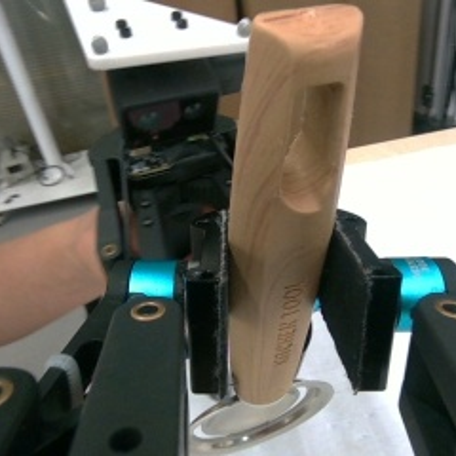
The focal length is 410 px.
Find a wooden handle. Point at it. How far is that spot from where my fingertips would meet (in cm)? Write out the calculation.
Where the fingertips would meet: pixel (264, 251), depth ≈ 11.2 cm
Wooden handle: pixel (306, 40), depth ≈ 6.4 cm
Ahead = object depth − fingertip depth = 6.4 − 11.2 = -4.8 cm
Right of the fingertips ≈ 0.3 cm
Down from the fingertips ≈ -3.6 cm
Straight-line distance = √(ahead² + right² + down²) = √((-4.8)² + 0.3² + (-3.6)²) = 6.0 cm
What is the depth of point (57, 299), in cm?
32.3
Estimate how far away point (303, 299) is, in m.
0.092
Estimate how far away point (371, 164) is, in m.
0.575
